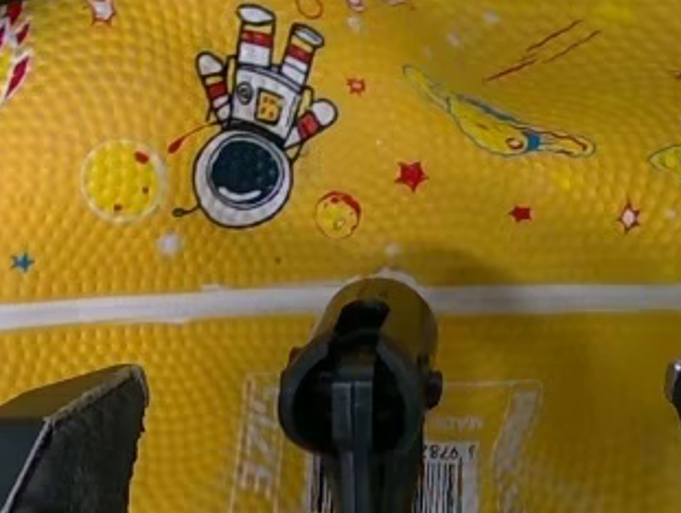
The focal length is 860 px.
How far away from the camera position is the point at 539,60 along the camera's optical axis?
11.0 cm

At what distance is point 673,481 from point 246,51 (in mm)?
84

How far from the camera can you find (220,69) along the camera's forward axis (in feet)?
0.428

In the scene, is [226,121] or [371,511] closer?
[371,511]

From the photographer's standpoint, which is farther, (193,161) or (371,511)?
(193,161)

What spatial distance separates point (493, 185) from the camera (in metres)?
0.126

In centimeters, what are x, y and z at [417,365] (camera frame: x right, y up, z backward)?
(0.9, -1.3, -10.2)

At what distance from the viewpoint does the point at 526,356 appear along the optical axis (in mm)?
125

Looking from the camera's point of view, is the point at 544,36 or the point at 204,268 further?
the point at 204,268

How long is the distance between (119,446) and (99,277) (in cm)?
4.6

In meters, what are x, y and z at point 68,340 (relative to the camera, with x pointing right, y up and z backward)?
(-0.043, -0.013, -0.134)

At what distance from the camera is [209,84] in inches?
5.16

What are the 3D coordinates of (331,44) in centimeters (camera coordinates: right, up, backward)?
(-0.1, 3.0, -12.8)

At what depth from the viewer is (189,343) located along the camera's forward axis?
0.136 metres

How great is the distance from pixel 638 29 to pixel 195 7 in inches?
2.46

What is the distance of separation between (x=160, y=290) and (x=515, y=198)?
5.6 cm

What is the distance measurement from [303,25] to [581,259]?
52mm

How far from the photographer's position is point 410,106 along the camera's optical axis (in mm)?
129

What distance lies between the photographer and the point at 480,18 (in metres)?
0.110

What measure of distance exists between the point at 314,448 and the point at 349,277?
0.123 feet

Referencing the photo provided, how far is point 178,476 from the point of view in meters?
0.132
